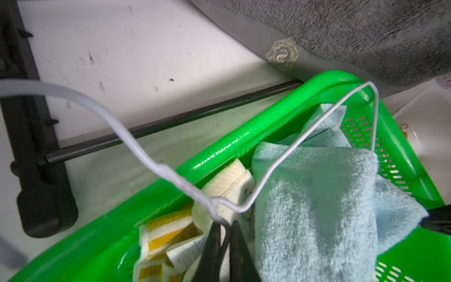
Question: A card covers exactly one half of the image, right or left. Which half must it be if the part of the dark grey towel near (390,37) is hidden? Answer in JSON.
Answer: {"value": "right"}

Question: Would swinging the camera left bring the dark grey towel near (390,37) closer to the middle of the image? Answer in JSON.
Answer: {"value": "no"}

